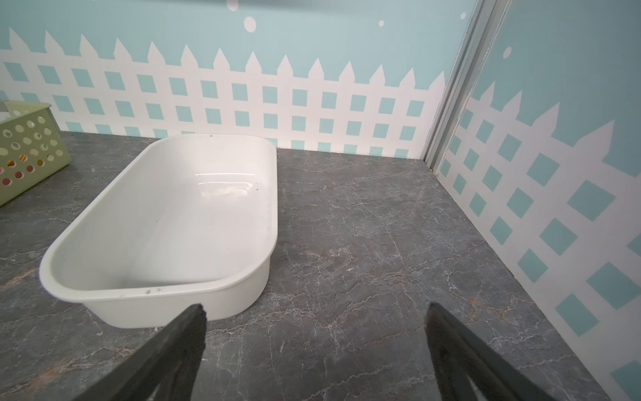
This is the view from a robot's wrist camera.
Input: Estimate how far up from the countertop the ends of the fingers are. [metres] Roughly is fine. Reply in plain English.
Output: I'd estimate 0.11 m.
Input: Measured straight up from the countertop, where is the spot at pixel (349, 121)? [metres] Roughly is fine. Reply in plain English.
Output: Its height is 0.05 m.
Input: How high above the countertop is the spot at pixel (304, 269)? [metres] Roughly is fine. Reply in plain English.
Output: It's 0.00 m up.
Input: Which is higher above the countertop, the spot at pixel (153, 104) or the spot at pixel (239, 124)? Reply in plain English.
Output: The spot at pixel (153, 104) is higher.
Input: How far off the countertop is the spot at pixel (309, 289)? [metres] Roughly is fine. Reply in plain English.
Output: It's 0.00 m up.
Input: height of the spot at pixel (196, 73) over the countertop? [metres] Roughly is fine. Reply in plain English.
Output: It's 0.11 m up.
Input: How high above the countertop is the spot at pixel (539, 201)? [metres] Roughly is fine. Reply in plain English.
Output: Its height is 0.06 m.
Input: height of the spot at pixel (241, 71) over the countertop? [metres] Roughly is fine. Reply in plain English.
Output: Its height is 0.12 m.
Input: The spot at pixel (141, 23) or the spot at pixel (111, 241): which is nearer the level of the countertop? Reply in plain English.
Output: The spot at pixel (111, 241) is lower.
